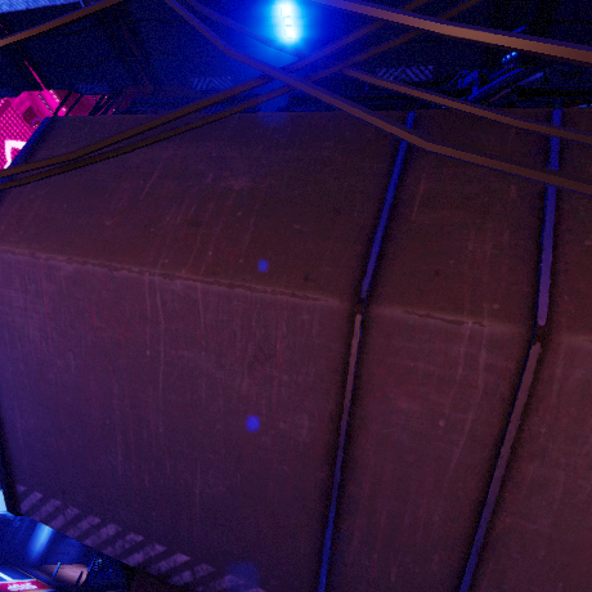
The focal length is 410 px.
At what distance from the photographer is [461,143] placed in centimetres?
481

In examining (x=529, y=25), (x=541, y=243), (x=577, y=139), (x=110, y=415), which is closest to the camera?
(x=577, y=139)

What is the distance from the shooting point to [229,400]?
15.3ft

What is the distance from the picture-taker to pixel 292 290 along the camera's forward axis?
4.17 m

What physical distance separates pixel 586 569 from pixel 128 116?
789 centimetres

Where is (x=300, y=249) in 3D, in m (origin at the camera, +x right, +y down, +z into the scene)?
(0.02, -0.48, 4.44)

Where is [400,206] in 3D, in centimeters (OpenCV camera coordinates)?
(106, -90, 450)

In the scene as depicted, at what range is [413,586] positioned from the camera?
14.5ft

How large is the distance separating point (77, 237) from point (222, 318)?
7.81 feet

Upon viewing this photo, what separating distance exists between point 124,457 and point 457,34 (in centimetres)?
596

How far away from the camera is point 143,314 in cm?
480

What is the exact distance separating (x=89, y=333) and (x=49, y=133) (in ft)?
12.3

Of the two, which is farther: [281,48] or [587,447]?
[587,447]

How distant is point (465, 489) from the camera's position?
3998mm

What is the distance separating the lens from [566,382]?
3536mm

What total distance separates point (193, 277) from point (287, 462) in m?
2.36

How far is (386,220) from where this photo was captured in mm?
4348

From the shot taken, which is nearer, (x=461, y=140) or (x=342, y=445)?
(x=342, y=445)

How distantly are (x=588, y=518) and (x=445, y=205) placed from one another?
3122 millimetres

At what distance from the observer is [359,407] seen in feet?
13.7

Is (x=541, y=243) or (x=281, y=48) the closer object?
(x=281, y=48)

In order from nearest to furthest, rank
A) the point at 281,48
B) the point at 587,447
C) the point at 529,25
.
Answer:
the point at 281,48, the point at 587,447, the point at 529,25

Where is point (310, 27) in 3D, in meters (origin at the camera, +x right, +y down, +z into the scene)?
(1.56, -35.86, 59.71)
